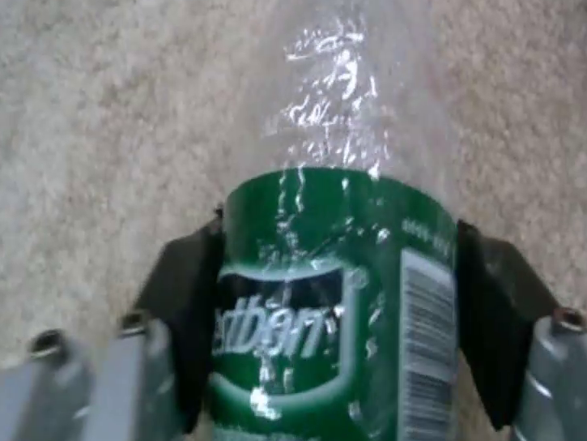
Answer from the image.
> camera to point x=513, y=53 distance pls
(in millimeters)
I'd say 144 mm.
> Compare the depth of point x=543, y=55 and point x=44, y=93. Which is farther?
My answer is point x=44, y=93.
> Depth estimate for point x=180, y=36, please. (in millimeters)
The camera is 165 mm from point x=180, y=36.
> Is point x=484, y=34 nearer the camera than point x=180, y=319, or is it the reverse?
The nearer one is point x=180, y=319.
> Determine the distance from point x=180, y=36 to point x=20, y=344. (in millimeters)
Around 105 mm, point to point.
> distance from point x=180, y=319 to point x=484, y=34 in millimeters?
Somewhere around 133 mm.
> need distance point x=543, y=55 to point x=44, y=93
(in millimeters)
Looks like 195 mm.
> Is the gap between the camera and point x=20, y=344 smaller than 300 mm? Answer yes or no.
Yes.
